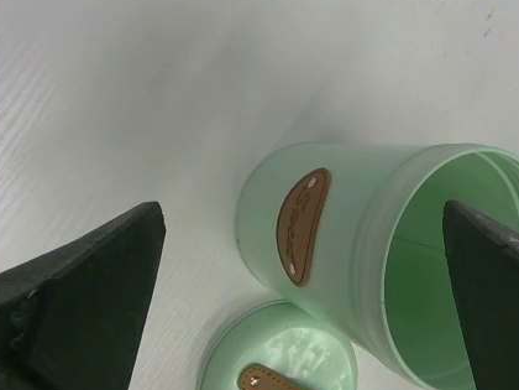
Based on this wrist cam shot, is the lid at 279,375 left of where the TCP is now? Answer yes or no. Yes.
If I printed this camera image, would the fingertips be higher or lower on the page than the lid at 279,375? Higher.
